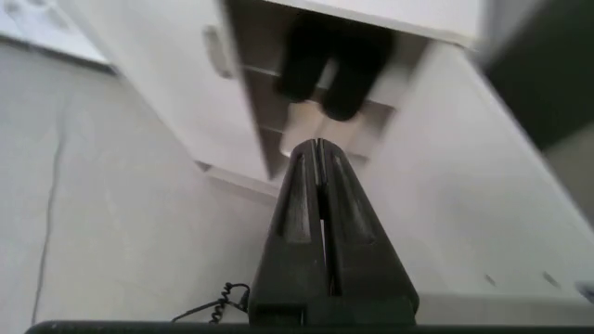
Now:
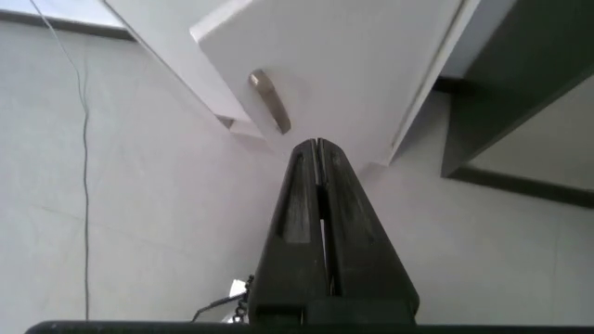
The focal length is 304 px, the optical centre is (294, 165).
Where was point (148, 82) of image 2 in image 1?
[130, 121]
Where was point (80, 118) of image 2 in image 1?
[53, 148]
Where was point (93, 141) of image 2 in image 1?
[64, 173]
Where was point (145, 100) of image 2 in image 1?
[125, 138]
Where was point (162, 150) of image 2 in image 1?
[137, 189]
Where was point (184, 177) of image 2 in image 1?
[155, 217]
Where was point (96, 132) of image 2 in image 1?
[70, 164]
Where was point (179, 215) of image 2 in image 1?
[146, 254]
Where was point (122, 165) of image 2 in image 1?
[93, 200]
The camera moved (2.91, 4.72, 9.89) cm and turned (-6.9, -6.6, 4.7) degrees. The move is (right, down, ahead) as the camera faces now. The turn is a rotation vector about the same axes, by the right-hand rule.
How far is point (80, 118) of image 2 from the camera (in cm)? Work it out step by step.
Same point in image 1: (53, 148)
Lens distortion: small
Corrected for the turn = (53, 148) rotated by (6.9, 6.6, -4.7) degrees = (102, 131)
Shift in x = 102 - 80 = 22 px
Pixels from centre = 102 - 294 = -192 px
Depth = (focal length * move right - pixels from centre * move ahead) / shift = (304 * 2.91 - (-192) * 9.89) / 22 = (884.64 - (-1898.88)) / 22 = 2783.52 / 22 = 126.5 cm
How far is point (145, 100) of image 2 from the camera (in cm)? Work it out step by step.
Same point in image 1: (125, 138)
Lens distortion: small
Corrected for the turn = (125, 138) rotated by (6.9, 6.6, -4.7) degrees = (163, 115)
Shift in x = 163 - 145 = 18 px
Pixels from centre = 163 - 294 = -131 px
Depth = (focal length * move right - pixels from centre * move ahead) / shift = (304 * 2.91 - (-131) * 9.89) / 18 = (884.64 - (-1295.59)) / 18 = 2180.23 / 18 = 121.1 cm
